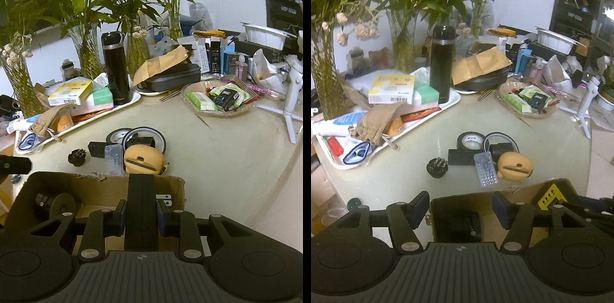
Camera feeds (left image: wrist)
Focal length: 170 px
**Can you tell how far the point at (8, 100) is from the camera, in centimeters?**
I'd say 61.9 cm.

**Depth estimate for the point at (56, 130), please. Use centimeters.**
Estimated at 42.6 cm.

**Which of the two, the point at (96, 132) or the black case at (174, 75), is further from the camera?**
the black case at (174, 75)

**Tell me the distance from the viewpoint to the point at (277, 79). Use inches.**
The point at (277, 79) sits about 19.1 in away.

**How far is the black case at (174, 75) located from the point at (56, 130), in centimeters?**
Roughly 39.9 cm in a straight line.

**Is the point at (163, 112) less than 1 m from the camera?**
yes

